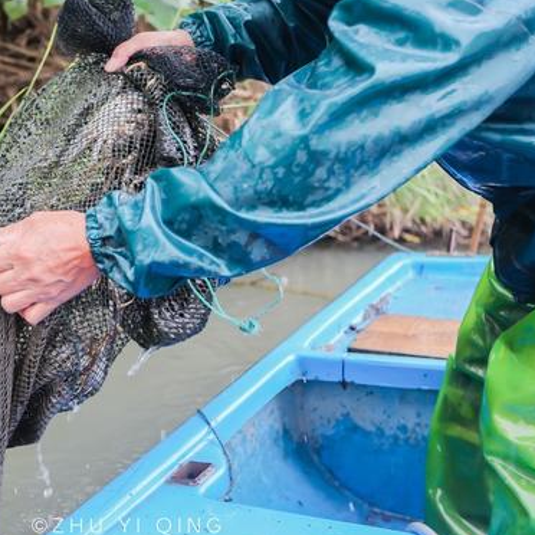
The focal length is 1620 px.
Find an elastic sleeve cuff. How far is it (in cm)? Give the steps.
Pixel: (107, 243)
Edges: (95, 206), (128, 291)
Span in pixels = √((128 − 95)² + (291 − 206)²) = 91 px
Physical span ≈ 9.0 cm
Depth = focal length × physical span / span in pixels = 1620 × 9.0 / 91 = 160.2 cm
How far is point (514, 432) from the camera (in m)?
1.725
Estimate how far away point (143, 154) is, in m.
1.839
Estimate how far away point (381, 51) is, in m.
1.544
